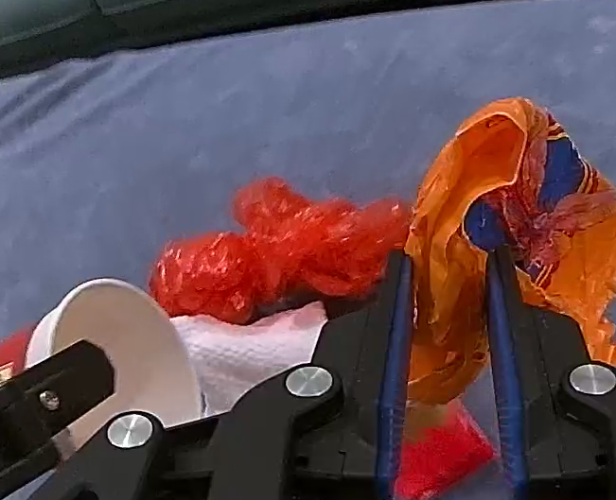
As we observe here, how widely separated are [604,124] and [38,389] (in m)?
0.34

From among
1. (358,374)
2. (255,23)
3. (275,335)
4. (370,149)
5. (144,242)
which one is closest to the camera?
(358,374)

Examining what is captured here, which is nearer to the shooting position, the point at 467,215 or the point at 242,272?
the point at 467,215

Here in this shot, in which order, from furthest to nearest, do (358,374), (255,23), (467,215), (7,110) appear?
(255,23)
(7,110)
(467,215)
(358,374)

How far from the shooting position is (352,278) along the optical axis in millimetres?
299

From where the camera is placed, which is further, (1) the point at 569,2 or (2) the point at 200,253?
(1) the point at 569,2

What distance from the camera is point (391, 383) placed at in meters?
0.08

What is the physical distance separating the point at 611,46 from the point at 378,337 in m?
0.37

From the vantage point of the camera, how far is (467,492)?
257mm

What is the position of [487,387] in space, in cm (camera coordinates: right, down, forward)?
(8.6, 7.1, 28.1)

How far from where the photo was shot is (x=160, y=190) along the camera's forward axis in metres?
0.46

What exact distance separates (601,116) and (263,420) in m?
0.34

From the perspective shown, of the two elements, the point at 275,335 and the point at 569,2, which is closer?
the point at 275,335

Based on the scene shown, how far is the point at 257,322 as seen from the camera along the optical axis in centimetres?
31.3

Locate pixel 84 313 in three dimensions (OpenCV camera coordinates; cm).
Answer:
(-7.8, 2.4, 19.3)

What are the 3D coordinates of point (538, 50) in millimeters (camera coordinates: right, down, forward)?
(167, -144, 387)

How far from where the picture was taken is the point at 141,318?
0.21 meters

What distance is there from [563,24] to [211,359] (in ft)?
1.14

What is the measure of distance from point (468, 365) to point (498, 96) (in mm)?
302

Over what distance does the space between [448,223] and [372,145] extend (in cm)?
29.2

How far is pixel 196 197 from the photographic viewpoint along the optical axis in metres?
0.44

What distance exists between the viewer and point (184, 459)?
3.04 inches

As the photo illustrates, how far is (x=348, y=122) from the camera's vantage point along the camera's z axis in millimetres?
421
